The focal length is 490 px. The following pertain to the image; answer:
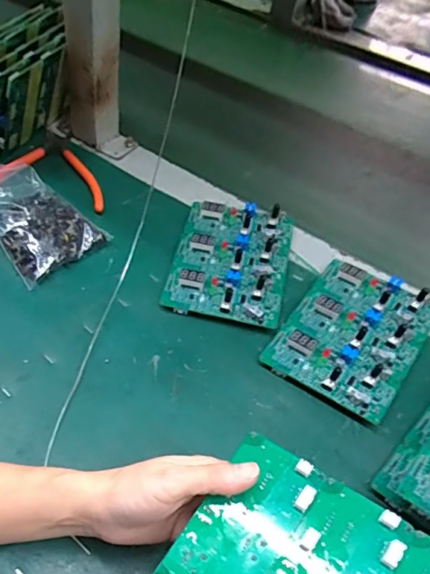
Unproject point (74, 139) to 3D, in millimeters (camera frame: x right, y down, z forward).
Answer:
(-171, -169, 609)

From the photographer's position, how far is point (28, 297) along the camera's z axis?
0.44m

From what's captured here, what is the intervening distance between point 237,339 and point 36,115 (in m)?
0.36

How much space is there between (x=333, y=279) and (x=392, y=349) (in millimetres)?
90

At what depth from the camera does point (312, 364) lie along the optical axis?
0.43 metres

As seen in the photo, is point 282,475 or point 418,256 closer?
point 282,475

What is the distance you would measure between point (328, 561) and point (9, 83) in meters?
0.50

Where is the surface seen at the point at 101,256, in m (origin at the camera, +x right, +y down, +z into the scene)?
(-0.115, -0.026, 0.492)

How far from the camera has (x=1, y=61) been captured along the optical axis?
1.702ft

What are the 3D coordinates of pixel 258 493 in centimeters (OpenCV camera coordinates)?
(2.6, 12.0, 27.4)

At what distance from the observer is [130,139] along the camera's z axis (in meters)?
0.62

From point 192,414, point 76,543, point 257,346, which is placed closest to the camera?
point 76,543

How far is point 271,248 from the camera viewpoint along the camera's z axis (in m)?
0.50

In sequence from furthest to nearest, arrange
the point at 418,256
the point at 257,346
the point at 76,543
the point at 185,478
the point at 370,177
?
the point at 370,177
the point at 418,256
the point at 257,346
the point at 76,543
the point at 185,478

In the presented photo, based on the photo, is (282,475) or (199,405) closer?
(282,475)

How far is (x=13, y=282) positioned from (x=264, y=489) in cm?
30.6

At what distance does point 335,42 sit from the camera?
34.32 inches

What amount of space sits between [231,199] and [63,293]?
0.730ft

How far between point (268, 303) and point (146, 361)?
12.6 cm

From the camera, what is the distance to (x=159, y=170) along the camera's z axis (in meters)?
0.59

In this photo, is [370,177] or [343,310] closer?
[343,310]

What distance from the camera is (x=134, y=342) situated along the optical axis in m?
0.43

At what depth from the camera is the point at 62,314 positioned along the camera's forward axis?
0.43 m
